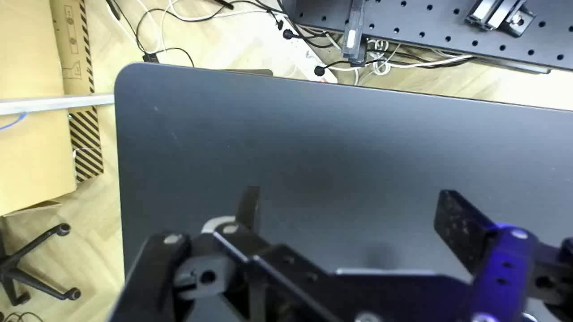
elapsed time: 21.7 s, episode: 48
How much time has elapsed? The elapsed time is 21.7 s.
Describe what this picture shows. A dark, empty tabletop is seen from above with black gripper parts in front of it, and around it are a light wood-look floor, a cardboard box, some cables and a perforated dark metal surface.
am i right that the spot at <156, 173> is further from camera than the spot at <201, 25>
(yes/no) no
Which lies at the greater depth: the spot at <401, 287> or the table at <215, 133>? table at <215, 133>
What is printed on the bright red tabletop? The tabletop is dark grey, not red, and looks plain.
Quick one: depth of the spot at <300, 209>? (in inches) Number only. 17.8
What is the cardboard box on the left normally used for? It is normally used for packing, storing or shipping things.
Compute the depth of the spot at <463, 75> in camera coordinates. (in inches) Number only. 41.1
